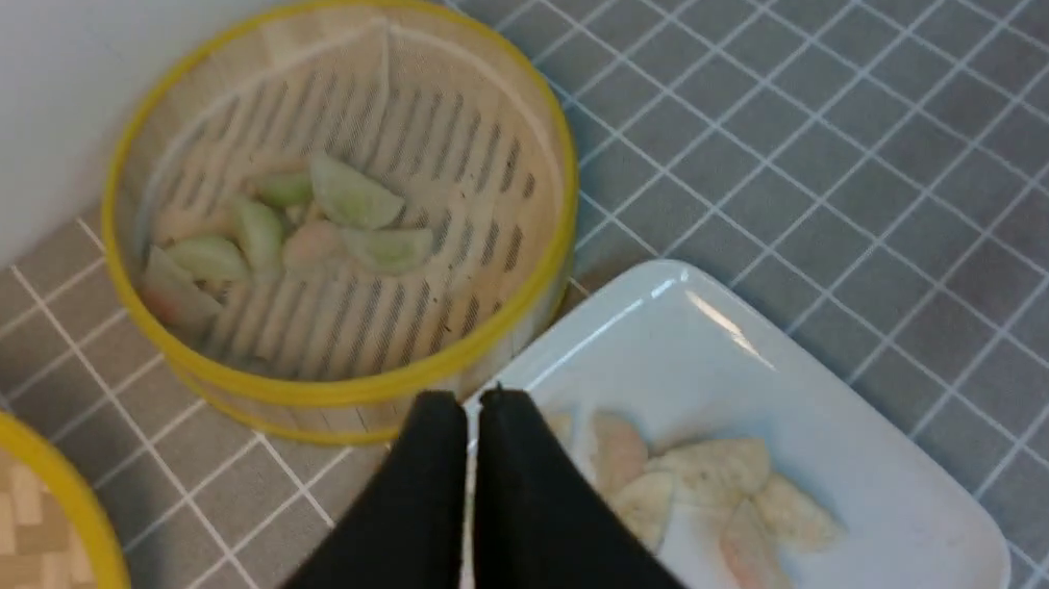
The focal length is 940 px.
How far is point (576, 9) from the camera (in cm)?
67.1
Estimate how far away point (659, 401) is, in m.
0.498
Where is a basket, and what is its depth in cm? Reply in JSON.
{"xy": [371, 80], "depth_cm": 57.5}
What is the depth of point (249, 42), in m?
0.565
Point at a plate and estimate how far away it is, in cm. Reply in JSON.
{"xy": [663, 353], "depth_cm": 51.0}
